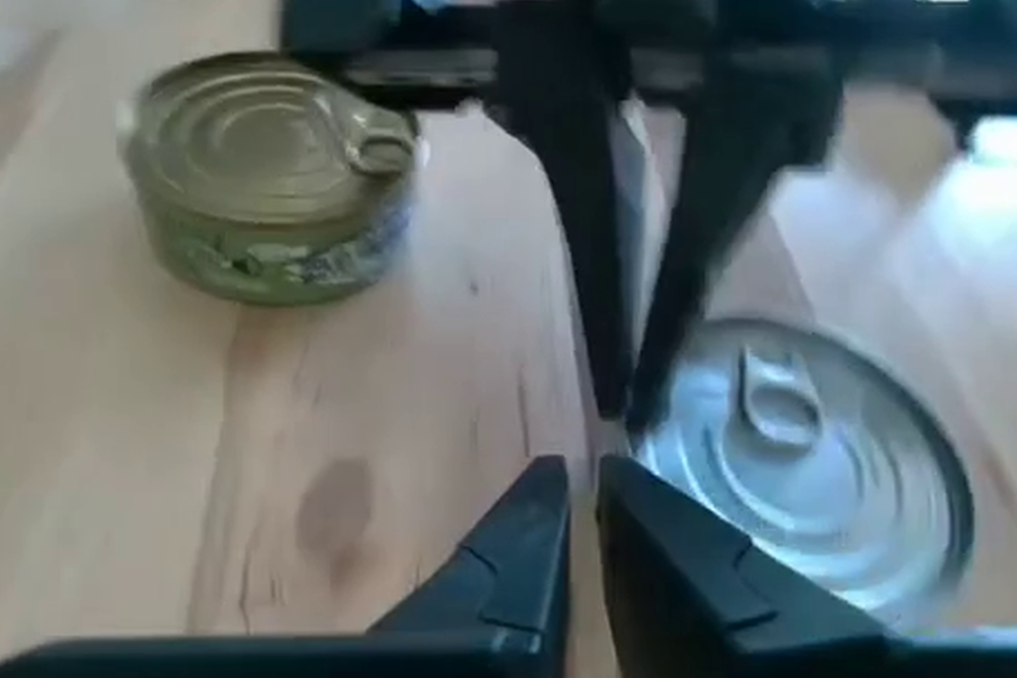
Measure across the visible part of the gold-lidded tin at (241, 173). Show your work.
Physical span: about 7.7 cm
Edge pixels: (124, 147), (403, 209)
Span in the image = sqrt((403 - 124)^2 + (209 - 147)^2) = 286 px
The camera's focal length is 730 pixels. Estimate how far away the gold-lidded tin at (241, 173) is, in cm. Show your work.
Depth = focal length * physical span / span in the image = 730 * 7.7 / 286 = 19.7 cm
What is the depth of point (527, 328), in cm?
22.3
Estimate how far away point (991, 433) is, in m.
0.229
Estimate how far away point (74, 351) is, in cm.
19.0
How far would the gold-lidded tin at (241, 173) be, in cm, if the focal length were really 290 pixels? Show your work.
Depth = focal length * physical span / span in the image = 290 * 7.7 / 286 = 7.8 cm
